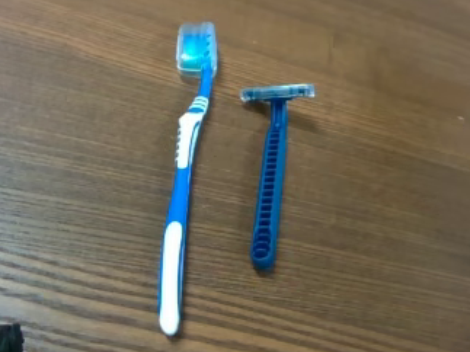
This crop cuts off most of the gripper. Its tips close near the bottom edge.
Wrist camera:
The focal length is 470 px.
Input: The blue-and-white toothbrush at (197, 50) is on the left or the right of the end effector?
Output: I'd say left.
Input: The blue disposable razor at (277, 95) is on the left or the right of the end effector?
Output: I'd say right.
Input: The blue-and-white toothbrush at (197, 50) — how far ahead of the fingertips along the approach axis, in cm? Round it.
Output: 22 centimeters in the pointing direction.
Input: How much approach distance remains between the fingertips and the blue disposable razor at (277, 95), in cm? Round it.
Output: That'd be 20 centimeters.
